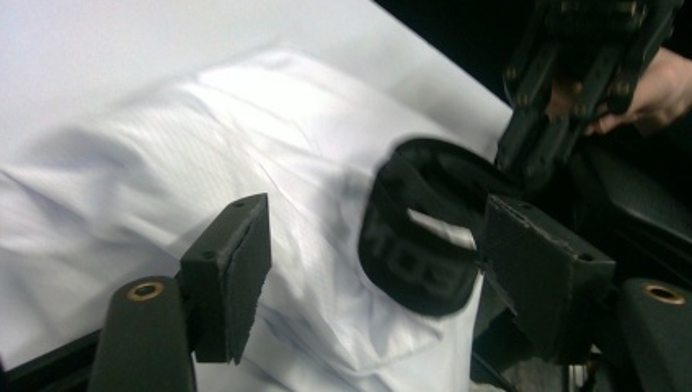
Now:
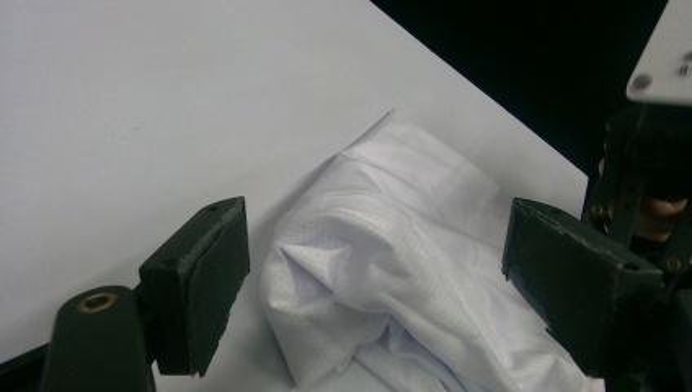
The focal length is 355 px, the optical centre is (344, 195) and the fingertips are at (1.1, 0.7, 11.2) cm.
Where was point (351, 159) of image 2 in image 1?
[192, 84]
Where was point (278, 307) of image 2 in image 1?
[11, 247]
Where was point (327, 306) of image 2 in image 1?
[81, 239]
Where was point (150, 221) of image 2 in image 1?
out of view
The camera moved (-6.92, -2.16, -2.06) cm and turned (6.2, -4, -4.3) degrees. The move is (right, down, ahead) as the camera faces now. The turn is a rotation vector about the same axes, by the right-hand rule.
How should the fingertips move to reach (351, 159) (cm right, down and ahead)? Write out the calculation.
In image 1: (192, 84)
Lens distortion: small
Corrected for the turn = (192, 84) rotated by (-6.2, 4, 4.3) degrees = (231, 118)
Shift in x = 231 − 351 = -120 px
Pixels from centre = 231 − 344 = -113 px
Depth = (focal length × move right − pixels from centre × move ahead) / shift = (355 × (-6.92) − (-113) × (-2.06)) / (-120) = (-2456.6 − 232.78) / (-120) = -2689.38 / (-120) = 22.4 cm
Right of the camera = (x − centre x) × depth / focal length = (351 − 344) × 22.4 / 355 = 0.4 cm
Down from the camera = (y − centre y) × depth / focal length = (159 − 195) × 22.4 / 355 = -2.3 cm
Offset = (right, down, depth) − fingertips = (0.4, -2.3, 22.4) − (1.1, 0.7, 11.2) = (-0.7, -3.0, 11.2) cm
Would the fingertips close on that exact spot? no
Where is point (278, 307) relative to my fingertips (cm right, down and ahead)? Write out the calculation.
In image 1: (11, 247)
Lens distortion: small
Corrected for the turn = (11, 247) rotated by (-6.2, 4, 4.3) degrees = (45, 259)
Shift in x = 45 − 278 = -233 px
Pixels from centre = 45 − 344 = -299 px
Depth = (focal length × move right − pixels from centre × move ahead) / shift = (355 × (-6.92) − (-299) × (-2.06)) / (-233) = (-2456.6 − 615.94) / (-233) = -3072.54 / (-233) = 13.2 cm
Right of the camera = (x − centre x) × depth / focal length = (278 − 344) × 13.2 / 355 = -2.5 cm
Down from the camera = (y − centre y) × depth / focal length = (307 − 195) × 13.2 / 355 = 4.2 cm
Offset = (right, down, depth) − fingertips = (-2.5, 4.2, 13.2) − (1.1, 0.7, 11.2) = (-3.6, 3.5, 2.0) cm
Would the fingertips close on that exact spot? no
